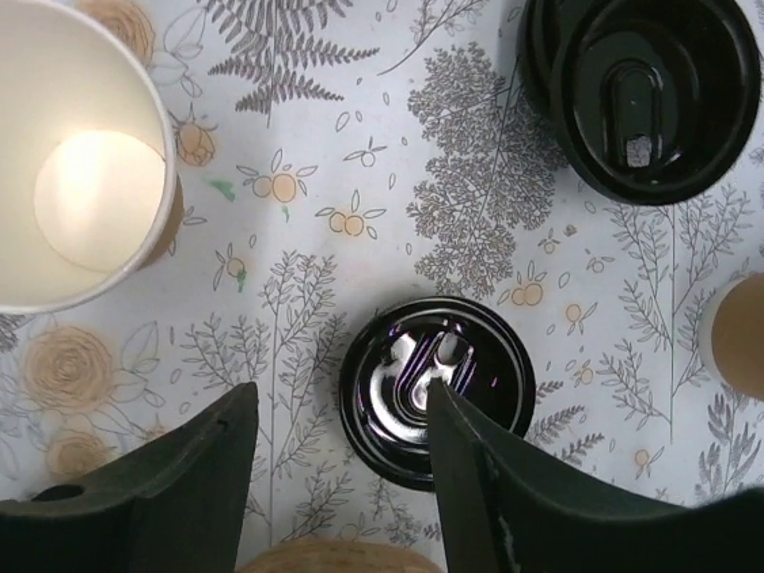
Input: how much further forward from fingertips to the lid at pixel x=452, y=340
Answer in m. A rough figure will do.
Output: Roughly 0.07 m.
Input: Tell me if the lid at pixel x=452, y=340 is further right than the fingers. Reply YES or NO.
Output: YES.
